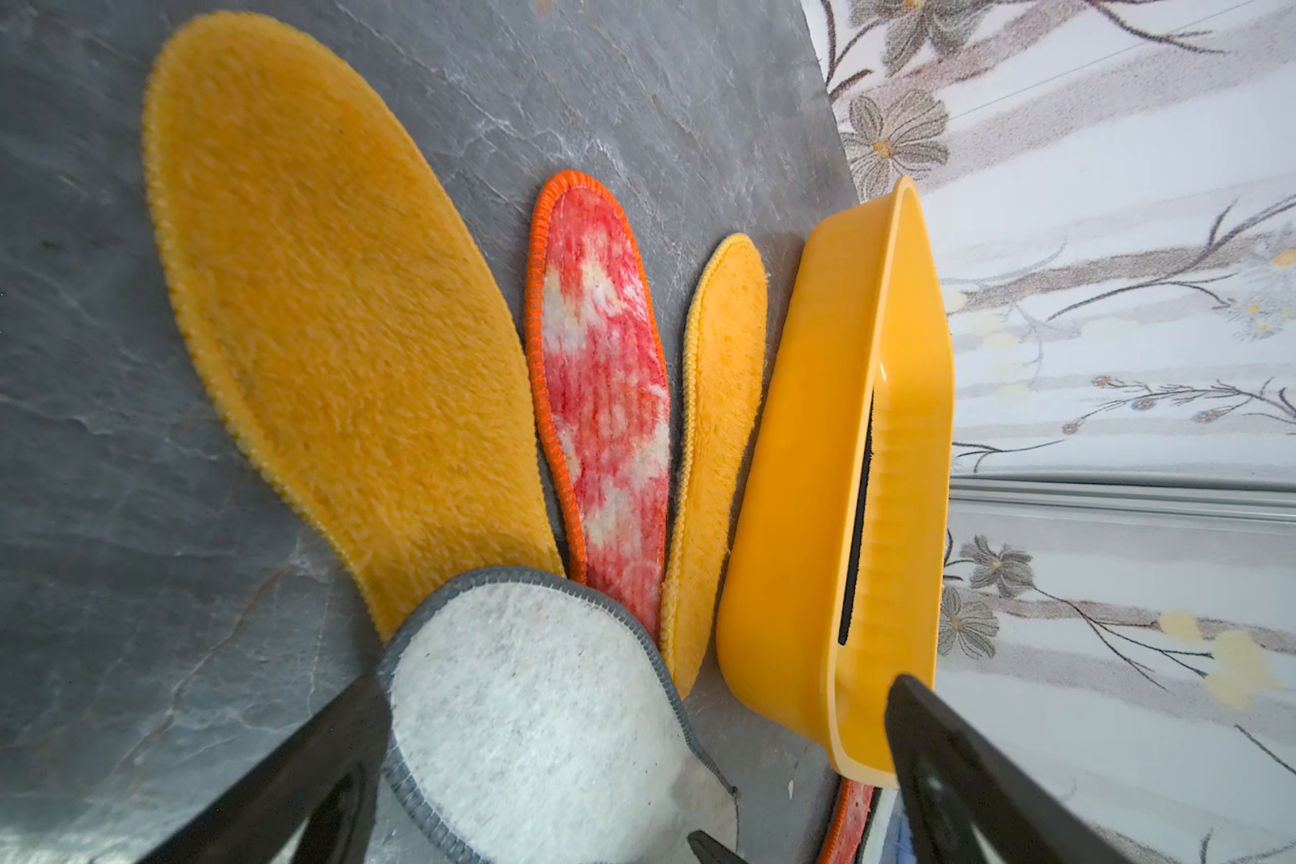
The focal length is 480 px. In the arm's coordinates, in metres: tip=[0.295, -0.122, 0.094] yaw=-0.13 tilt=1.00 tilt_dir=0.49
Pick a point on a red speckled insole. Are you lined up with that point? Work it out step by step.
Red speckled insole: pixel (605, 404)
Going straight down, the gripper lands at: (470, 631)
Gap right in the picture ≈ 0.064 m
Gap up in the picture ≈ 0.063 m
Picture right, in the arm's axes = (cos(yaw), sin(yaw)) = (cos(-0.13), sin(-0.13)) = (0.992, -0.130)
Picture up, in the arm's axes = (-sin(yaw), cos(yaw)) = (0.130, 0.992)
Move = gap right × picture right + gap up × picture up = 0.064 × (0.992, -0.130) + 0.063 × (0.130, 0.992) = (0.072, 0.054) m
Goal = tip + move = (0.295, -0.122) + (0.072, 0.054) = (0.367, -0.068) m
Distance to move = √(0.072² + 0.054²) = 0.090 m
Lined up (within 0.02 m)? 0.090 ≥ 0.02, so no
